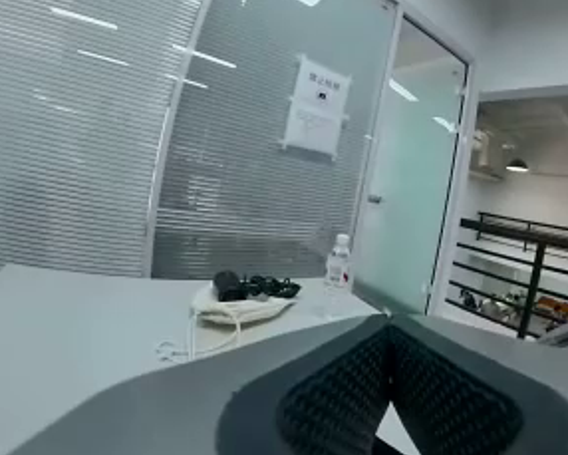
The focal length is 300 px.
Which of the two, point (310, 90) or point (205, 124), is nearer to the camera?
point (205, 124)

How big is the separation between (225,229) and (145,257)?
0.37m

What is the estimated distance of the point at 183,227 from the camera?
1.39 meters

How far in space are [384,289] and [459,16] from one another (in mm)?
2337

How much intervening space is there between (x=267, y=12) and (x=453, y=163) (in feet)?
5.87

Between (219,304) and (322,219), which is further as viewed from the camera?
(322,219)

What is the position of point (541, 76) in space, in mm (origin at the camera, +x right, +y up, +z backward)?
(1855, 1101, -1468)

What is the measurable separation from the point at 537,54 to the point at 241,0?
2.18m

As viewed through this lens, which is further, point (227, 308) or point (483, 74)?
point (483, 74)

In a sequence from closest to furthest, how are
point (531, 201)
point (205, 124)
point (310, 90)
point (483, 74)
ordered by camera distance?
point (205, 124), point (310, 90), point (483, 74), point (531, 201)

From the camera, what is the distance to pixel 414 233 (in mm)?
2151

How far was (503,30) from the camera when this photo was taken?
1.74 m

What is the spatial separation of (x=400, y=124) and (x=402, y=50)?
53.2 cm

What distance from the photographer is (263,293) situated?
0.84 m

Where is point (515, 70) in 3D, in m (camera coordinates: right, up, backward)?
(1.781, 1.237, -1.665)

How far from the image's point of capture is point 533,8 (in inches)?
57.05

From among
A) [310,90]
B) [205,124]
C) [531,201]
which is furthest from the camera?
[531,201]

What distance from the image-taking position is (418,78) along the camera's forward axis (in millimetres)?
1836

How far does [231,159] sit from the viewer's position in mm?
1398

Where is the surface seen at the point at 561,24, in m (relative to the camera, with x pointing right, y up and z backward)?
(1.997, 1.515, -1.256)

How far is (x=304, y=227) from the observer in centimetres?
163.8

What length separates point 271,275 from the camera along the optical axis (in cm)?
161.6

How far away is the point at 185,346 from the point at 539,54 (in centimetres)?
273.0
